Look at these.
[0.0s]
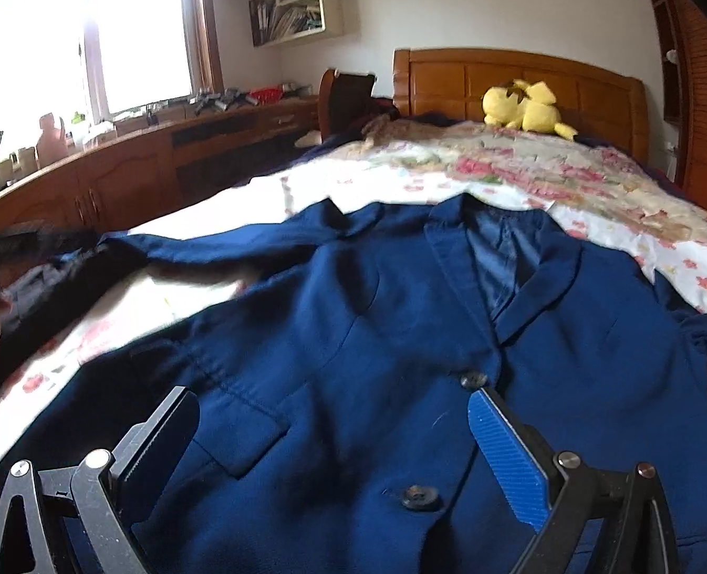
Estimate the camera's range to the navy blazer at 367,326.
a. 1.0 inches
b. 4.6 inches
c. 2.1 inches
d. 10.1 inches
d

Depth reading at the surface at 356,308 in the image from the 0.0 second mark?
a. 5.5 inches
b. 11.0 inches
b

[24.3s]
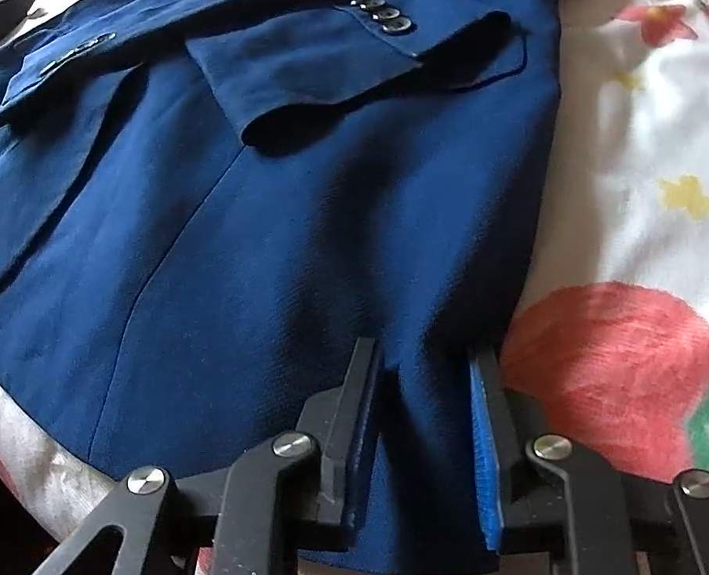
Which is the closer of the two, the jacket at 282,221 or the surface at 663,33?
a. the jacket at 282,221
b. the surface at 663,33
a

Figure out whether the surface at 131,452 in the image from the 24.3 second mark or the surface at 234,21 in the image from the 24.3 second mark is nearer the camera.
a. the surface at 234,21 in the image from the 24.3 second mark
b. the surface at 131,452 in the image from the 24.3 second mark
b

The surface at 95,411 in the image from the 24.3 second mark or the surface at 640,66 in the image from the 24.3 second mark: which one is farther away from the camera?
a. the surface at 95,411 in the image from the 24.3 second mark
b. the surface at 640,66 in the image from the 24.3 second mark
b

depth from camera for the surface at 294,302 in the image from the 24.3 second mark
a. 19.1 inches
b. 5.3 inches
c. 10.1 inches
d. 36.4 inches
b

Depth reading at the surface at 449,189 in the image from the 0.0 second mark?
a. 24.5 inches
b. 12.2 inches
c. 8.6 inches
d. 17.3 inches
a

